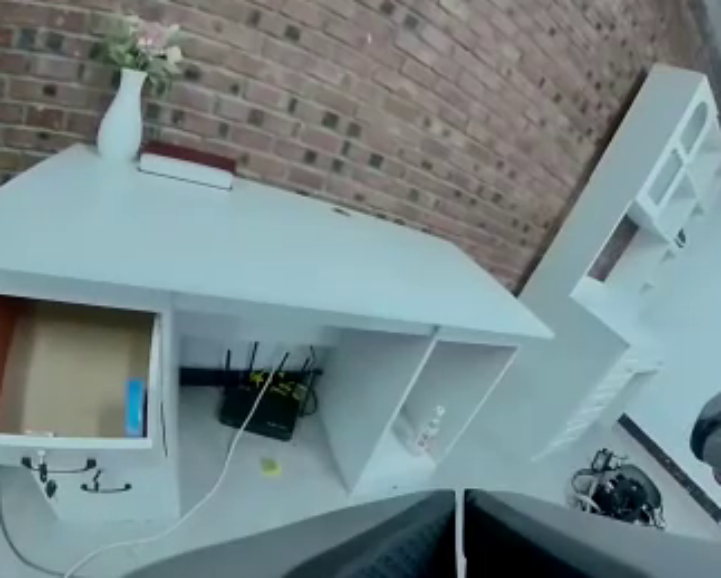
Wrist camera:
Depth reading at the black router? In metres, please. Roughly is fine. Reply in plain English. I'd estimate 1.3 metres.
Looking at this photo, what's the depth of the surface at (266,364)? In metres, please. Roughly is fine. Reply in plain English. The depth is 1.3 metres.
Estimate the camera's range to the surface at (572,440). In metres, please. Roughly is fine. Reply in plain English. It's about 1.5 metres away.
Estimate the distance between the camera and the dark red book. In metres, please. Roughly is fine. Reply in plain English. Roughly 0.8 metres from the viewpoint.
